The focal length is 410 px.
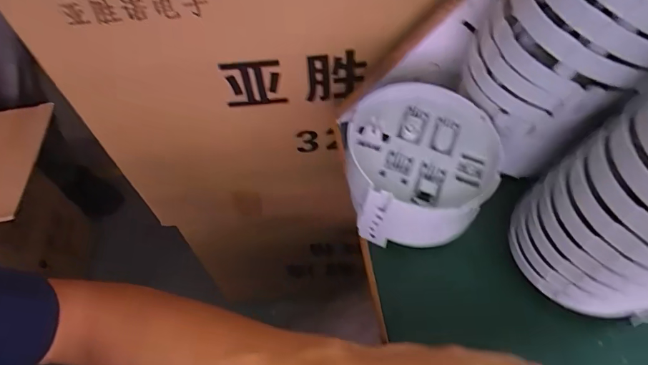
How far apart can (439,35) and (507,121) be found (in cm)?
10.3

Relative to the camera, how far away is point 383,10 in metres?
0.401

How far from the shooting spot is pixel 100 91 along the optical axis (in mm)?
419

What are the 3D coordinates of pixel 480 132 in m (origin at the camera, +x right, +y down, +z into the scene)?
(0.115, -0.037, 0.301)

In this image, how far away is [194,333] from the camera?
292 millimetres

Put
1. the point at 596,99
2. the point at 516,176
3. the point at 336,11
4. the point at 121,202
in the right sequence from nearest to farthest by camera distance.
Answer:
the point at 596,99 < the point at 516,176 < the point at 336,11 < the point at 121,202

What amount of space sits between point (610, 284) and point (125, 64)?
16.91 inches

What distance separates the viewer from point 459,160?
291mm

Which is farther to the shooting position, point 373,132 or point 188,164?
point 188,164

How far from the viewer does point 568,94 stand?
9.86 inches

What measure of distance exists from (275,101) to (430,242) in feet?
0.774

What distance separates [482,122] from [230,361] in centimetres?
24.4

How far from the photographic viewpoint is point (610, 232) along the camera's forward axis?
22.0 centimetres

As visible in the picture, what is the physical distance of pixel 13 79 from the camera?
2.684ft

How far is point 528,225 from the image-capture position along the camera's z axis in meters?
0.299

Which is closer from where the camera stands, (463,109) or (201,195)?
(463,109)

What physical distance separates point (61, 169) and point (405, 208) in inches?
50.68

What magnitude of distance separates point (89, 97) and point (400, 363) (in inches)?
15.45

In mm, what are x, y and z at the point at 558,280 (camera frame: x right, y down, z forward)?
(156, 65, 271)

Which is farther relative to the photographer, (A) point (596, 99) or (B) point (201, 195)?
(B) point (201, 195)

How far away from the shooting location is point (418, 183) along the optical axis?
0.914 feet

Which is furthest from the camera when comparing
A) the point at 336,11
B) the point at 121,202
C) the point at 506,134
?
the point at 121,202

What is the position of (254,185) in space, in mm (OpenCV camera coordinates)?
(-95, 4, 562)
